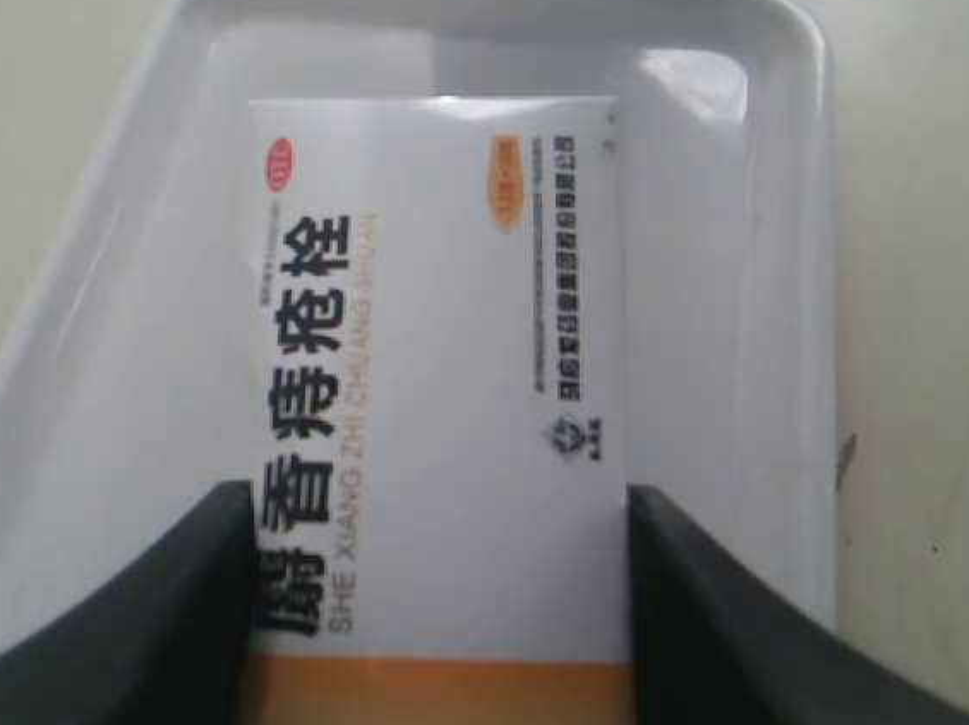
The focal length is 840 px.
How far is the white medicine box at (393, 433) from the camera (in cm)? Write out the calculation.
Real size ≈ 4.8 cm
Opposite edges: (256, 433), (623, 433)
Apparent size = 623 − 256 = 367 px
Depth = focal length × real size ÷ apparent size = 840 × 4.8 ÷ 367 = 11.0 cm
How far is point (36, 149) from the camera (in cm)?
26.8
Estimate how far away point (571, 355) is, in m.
0.112
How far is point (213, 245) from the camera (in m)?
0.238
